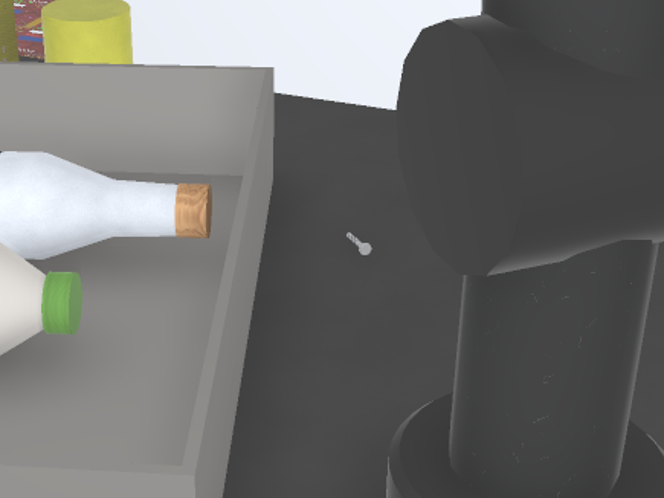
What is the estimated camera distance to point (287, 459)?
54.5 cm

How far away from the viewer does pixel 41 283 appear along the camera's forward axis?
22.85 inches

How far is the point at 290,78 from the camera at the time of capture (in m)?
1.183

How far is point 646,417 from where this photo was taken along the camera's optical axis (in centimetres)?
58.2

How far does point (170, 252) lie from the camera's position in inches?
27.67

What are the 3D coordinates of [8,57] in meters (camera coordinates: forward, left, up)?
(0.892, 0.236, 0.140)

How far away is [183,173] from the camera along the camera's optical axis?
0.797m

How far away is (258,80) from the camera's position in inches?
30.16

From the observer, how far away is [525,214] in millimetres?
382

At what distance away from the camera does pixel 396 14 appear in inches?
44.06

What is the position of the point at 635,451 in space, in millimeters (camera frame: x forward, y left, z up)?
(502, -119, -80)

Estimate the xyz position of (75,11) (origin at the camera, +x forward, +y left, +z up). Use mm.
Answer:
(879, 184, 171)
